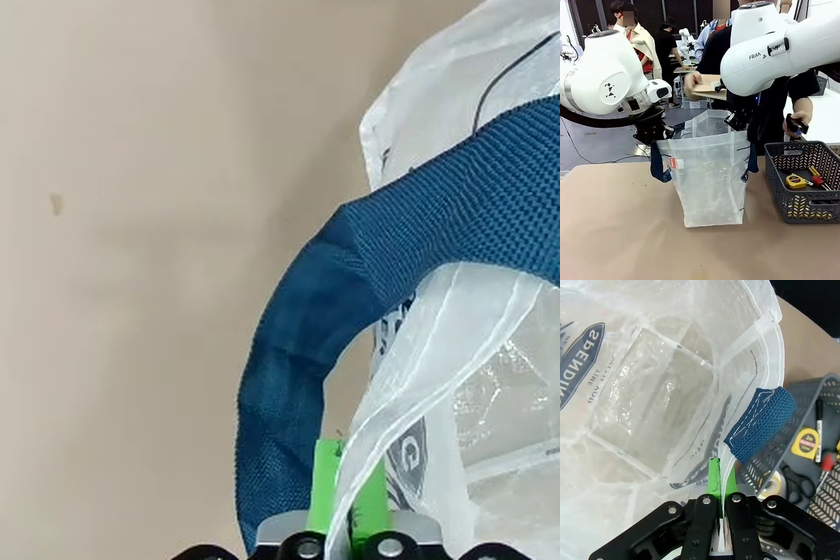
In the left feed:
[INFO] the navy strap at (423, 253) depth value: 11.6 centimeters
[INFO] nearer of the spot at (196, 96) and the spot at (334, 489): the spot at (334, 489)
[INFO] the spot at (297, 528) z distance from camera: 11.1 centimeters
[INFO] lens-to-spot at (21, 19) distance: 37.9 centimeters
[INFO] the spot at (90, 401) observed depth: 37.5 centimeters
